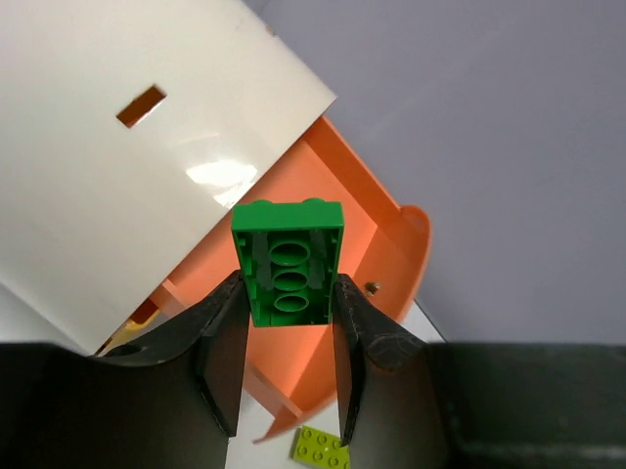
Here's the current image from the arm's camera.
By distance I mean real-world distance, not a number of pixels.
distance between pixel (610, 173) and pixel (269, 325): 47 cm
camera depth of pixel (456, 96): 48 cm
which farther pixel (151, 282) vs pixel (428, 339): pixel (428, 339)
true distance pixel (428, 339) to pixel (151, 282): 51 cm
